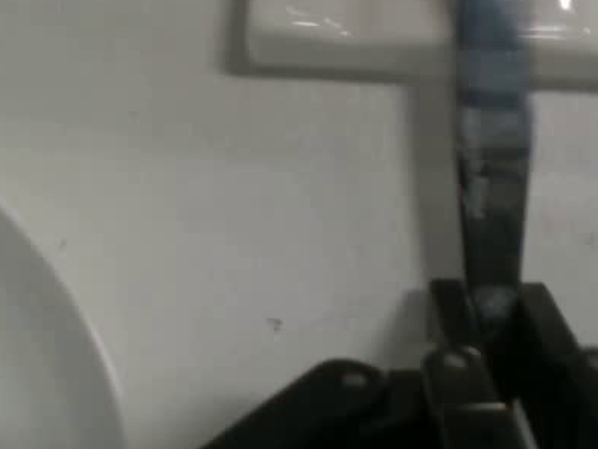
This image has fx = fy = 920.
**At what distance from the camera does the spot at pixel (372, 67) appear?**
19.5 cm

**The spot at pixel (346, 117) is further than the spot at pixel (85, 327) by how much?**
3.0 cm

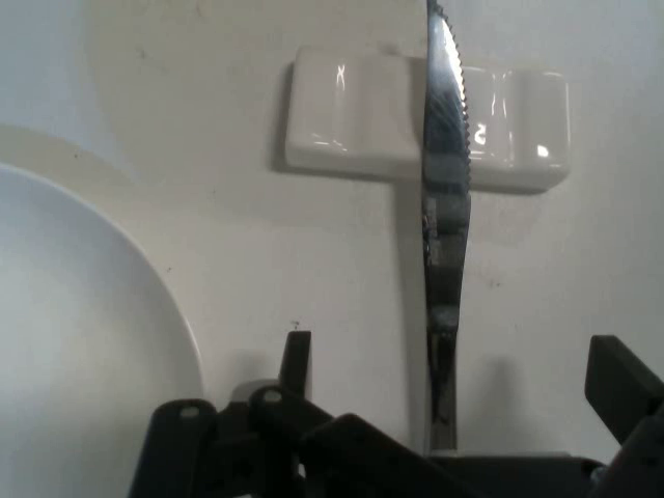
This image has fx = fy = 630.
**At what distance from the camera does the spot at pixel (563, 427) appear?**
22.3 cm

